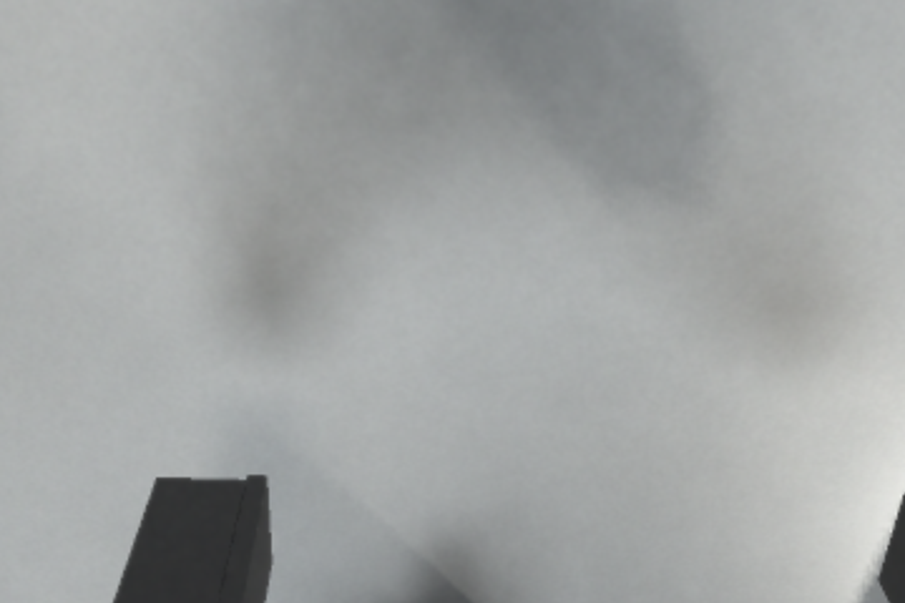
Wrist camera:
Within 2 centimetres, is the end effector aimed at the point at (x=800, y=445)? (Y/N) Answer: N
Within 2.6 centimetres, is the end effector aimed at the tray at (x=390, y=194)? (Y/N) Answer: N
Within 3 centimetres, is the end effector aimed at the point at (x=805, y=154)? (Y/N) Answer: N
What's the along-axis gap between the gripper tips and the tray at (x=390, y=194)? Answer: It's 2.3 centimetres.
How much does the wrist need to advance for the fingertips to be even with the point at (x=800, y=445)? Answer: Looks like 2.3 centimetres.
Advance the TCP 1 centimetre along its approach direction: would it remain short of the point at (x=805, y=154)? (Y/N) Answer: Y
